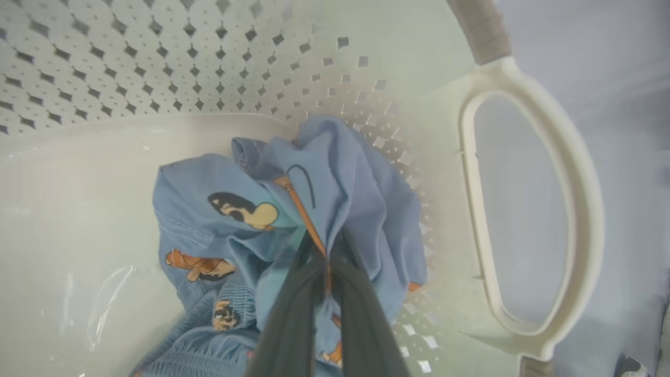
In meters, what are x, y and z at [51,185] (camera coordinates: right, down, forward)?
(-0.165, 0.002, 0.142)

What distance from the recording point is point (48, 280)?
143 millimetres

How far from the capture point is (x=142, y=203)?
6.69 inches

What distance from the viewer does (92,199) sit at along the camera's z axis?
15.7 centimetres

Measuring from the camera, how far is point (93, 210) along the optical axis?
15.8cm

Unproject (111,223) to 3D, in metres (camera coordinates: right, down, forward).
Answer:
(-0.146, 0.027, 0.164)

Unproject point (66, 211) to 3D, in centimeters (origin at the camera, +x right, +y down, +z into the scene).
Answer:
(-16.2, 1.8, 14.9)

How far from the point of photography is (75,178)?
0.493ft

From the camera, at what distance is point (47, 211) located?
0.14 metres

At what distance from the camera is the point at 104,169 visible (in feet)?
0.52

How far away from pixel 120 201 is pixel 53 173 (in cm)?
3.7

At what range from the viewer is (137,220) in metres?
0.17

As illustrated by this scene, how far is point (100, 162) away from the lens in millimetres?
156
